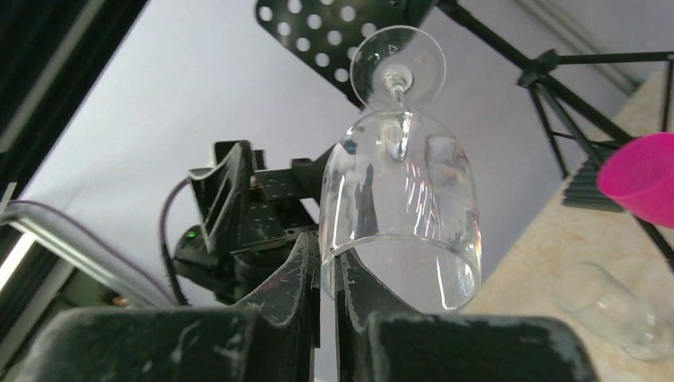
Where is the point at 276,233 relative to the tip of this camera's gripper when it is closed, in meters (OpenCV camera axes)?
(-0.046, 0.012, 0.130)

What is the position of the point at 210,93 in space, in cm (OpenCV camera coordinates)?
(-27.0, -21.2, 72.8)

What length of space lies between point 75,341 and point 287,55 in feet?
2.470

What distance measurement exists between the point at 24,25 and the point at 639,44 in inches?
95.23

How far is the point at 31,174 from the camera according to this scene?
2322mm

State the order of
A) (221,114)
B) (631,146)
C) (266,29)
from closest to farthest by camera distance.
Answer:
(631,146)
(266,29)
(221,114)

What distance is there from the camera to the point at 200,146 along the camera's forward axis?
0.744 m

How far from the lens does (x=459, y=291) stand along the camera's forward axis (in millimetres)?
139

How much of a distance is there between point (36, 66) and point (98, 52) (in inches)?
15.36

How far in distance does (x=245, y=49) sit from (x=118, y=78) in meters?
0.280

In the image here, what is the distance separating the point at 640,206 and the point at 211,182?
0.420 metres

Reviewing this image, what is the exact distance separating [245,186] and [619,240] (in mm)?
575

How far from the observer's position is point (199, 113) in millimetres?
734

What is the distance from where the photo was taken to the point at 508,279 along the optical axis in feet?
2.221

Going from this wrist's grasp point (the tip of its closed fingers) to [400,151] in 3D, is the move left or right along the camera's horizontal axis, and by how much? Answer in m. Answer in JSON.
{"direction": "right", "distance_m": 0.030}

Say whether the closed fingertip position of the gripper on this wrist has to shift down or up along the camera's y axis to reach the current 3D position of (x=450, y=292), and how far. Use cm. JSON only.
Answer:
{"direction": "down", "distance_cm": 2.0}

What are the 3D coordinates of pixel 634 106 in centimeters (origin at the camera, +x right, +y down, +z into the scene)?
(58.6, -17.2, 66.9)

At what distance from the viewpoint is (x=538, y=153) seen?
758 mm

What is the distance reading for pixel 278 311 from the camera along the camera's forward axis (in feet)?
0.234

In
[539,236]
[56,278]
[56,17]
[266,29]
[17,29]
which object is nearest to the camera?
[266,29]

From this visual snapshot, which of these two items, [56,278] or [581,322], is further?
[56,278]

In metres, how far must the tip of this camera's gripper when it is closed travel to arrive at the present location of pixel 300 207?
0.184

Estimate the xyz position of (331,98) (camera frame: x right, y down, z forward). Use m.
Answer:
(-0.013, -0.202, 0.731)

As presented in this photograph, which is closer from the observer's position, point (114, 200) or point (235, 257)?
point (235, 257)

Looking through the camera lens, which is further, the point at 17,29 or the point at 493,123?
the point at 17,29

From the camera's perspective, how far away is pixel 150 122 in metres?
0.736

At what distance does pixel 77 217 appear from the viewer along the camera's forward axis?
76.3cm
